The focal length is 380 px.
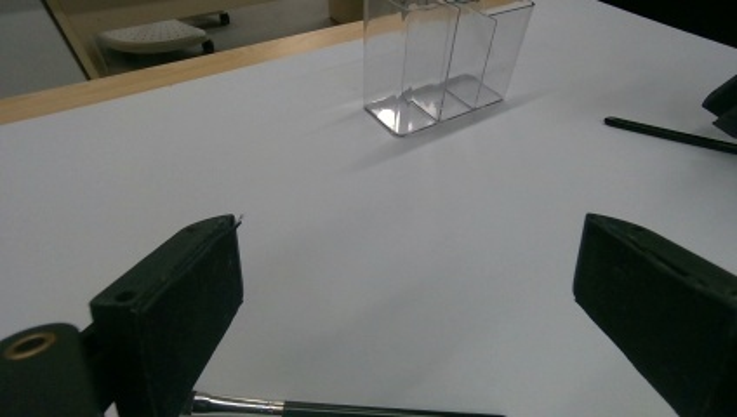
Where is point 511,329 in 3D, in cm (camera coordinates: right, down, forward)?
(7.6, 6.5, 19.8)

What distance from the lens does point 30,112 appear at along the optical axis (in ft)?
1.174

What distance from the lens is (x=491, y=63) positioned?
1.018 feet

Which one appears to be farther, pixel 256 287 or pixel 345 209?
pixel 345 209

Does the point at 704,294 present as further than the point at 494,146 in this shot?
No

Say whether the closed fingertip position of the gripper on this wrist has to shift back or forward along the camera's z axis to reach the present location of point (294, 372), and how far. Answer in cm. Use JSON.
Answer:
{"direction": "forward", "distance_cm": 6.8}

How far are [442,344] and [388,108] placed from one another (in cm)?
18.8

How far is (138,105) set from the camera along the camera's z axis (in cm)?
33.9

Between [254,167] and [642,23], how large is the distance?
1.797 feet

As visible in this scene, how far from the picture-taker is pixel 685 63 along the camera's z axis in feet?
1.379

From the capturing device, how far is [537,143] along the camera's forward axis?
12.28 inches

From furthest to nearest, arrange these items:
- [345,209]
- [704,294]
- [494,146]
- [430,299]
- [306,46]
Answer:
1. [306,46]
2. [494,146]
3. [345,209]
4. [430,299]
5. [704,294]

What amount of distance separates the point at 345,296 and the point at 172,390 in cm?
14.6

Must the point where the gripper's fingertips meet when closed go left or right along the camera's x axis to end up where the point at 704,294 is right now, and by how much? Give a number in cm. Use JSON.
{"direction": "right", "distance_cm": 4.3}

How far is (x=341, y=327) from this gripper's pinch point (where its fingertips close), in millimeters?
105

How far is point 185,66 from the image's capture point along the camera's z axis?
42.9 cm

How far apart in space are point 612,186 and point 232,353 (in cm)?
27.9

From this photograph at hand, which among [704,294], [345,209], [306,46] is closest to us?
[704,294]

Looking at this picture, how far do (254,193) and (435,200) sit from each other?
0.415ft

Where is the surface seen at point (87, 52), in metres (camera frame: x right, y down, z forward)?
(-0.888, -0.490, 1.183)

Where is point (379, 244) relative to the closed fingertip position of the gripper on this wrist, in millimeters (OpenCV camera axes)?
(-3, 16, 123)

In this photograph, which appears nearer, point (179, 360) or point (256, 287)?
point (179, 360)

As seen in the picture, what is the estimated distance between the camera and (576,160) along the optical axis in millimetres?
297

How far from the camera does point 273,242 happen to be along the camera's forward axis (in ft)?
0.769

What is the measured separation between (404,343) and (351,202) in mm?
104

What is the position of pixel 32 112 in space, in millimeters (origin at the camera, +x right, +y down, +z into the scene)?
(-322, -91, 358)

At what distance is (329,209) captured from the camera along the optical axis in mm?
255
